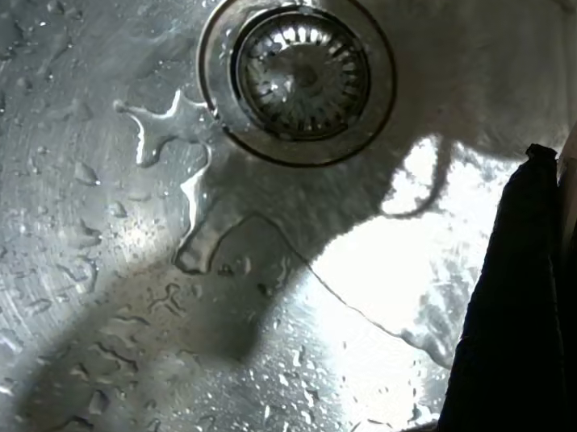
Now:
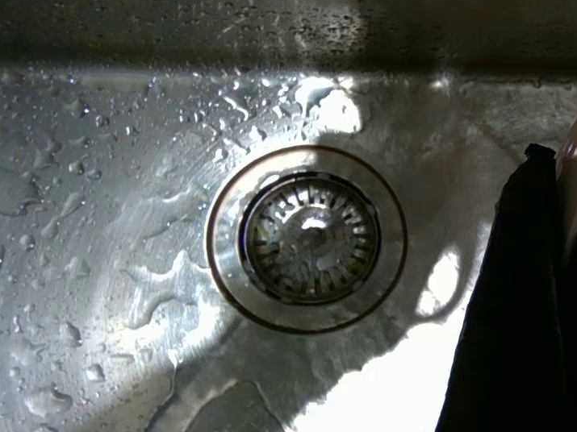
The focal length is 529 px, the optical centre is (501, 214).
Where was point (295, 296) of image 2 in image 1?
[293, 132]
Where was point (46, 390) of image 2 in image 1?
[76, 225]
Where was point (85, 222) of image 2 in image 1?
[77, 63]
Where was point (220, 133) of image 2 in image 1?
out of view
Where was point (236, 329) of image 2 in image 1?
[241, 164]
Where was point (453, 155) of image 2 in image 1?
out of view
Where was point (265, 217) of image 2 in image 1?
[254, 56]
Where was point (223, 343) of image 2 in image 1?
[231, 178]
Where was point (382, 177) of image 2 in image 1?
[365, 10]
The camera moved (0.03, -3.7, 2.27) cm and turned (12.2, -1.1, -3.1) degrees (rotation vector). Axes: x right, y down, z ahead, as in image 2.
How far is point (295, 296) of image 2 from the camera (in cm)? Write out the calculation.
In image 1: (293, 132)
Lens distortion: small
With the camera's turn undone = (293, 132) rotated by (-12.2, 1.1, 3.1) degrees = (309, 235)
Shift in y = 235 - 296 = -61 px
Pixels from centre = 235 - 214 = 21 px
Depth = (focal length * move down - pixels from centre * move ahead) / shift = (529 * (-3.7) - 21 * 2.27) / (-61) = (-1957.3 - 47.67) / (-61) = -2004.97 / (-61) = 32.9 cm
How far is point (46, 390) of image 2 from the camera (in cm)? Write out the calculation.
In image 1: (76, 225)
Lens distortion: small
With the camera's turn undone = (76, 225) rotated by (-12.2, 1.1, 3.1) degrees = (80, 316)
Shift in y = 316 - 390 = -74 px
Pixels from centre = 316 - 214 = 102 px
Depth = (focal length * move down - pixels from centre * move ahead) / shift = (529 * (-3.7) - 102 * 2.27) / (-74) = (-1957.3 - 231.54) / (-74) = -2188.84 / (-74) = 29.6 cm
